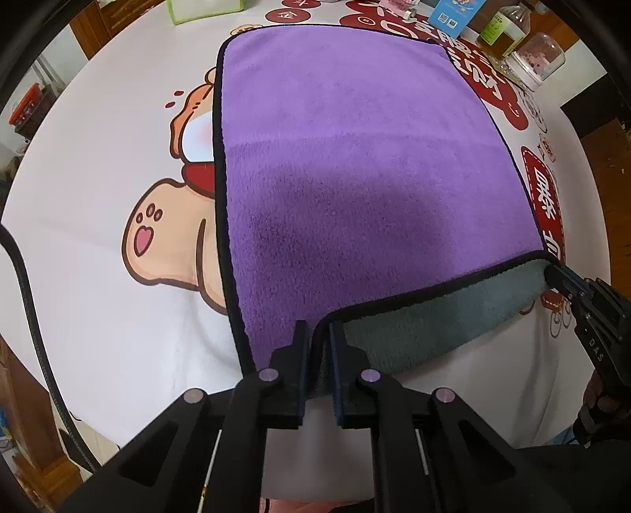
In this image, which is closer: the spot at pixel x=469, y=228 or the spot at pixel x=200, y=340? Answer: The spot at pixel x=200, y=340.
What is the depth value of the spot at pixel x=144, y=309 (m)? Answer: About 0.121 meters.
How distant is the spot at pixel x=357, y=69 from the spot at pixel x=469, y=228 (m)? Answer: About 0.169 meters.
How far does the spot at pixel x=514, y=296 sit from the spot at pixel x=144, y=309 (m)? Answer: About 0.270 meters.
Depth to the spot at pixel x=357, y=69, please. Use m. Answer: About 0.163 meters.
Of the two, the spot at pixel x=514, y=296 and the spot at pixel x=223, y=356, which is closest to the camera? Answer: The spot at pixel x=223, y=356.
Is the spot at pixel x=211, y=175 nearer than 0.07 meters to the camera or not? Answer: No.
